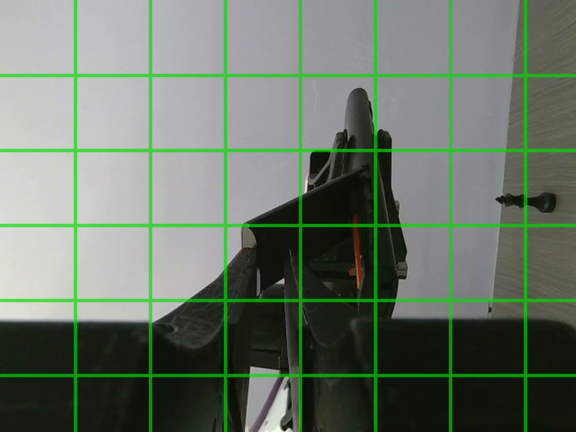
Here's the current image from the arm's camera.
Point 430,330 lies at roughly 3.5 centimetres from the camera.
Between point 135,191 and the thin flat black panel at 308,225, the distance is 62.3 centimetres.
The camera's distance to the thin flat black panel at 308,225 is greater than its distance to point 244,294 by 6.0 centimetres.
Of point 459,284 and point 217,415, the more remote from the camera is point 459,284.
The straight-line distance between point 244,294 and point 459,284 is 67.5 centimetres.
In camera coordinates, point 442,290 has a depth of 69.3 centimetres.
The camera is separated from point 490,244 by 68.3 centimetres.
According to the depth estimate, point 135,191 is 71.1 centimetres from the camera.
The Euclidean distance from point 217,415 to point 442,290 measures 69.4 centimetres.
